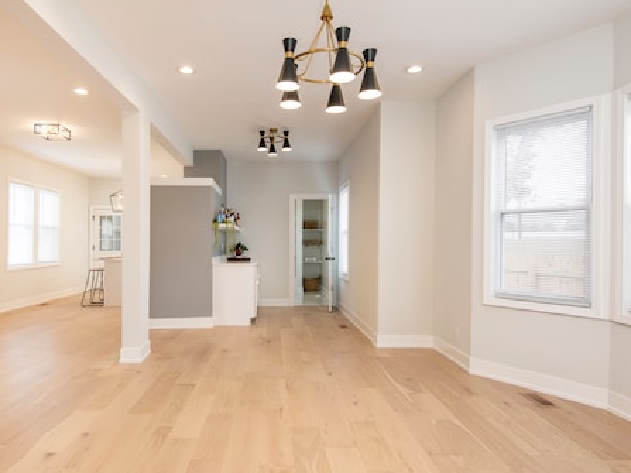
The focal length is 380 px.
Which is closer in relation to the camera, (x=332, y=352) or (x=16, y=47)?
(x=16, y=47)

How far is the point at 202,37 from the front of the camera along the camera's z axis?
121 inches

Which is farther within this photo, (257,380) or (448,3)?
(257,380)

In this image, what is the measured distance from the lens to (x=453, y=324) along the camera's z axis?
167 inches

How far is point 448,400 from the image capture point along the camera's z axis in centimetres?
313

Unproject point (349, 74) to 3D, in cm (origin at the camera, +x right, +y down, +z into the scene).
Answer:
(18, -94, 226)

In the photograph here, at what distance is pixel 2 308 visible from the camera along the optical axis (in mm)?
6066

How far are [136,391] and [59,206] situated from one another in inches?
268

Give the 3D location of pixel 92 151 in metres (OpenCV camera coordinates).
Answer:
(-4.20, -1.59, 6.70)

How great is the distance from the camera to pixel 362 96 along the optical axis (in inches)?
103

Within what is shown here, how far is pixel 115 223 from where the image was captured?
30.4 feet

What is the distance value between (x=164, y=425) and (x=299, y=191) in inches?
226

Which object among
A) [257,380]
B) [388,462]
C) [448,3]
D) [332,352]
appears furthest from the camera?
[332,352]

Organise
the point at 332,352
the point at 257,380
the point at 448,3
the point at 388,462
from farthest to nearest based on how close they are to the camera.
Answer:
the point at 332,352 → the point at 257,380 → the point at 448,3 → the point at 388,462

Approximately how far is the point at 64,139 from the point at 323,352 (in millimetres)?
4972

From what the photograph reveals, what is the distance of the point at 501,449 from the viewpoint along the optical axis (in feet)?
7.89

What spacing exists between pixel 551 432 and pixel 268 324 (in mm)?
3927

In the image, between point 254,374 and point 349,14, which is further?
point 254,374

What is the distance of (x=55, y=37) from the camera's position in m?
2.37

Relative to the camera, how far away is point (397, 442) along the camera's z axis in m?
2.40

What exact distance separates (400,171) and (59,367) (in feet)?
14.0

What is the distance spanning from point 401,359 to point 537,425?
1.57 metres

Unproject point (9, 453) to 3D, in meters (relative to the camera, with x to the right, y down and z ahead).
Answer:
(-1.77, 1.25, 1.98)
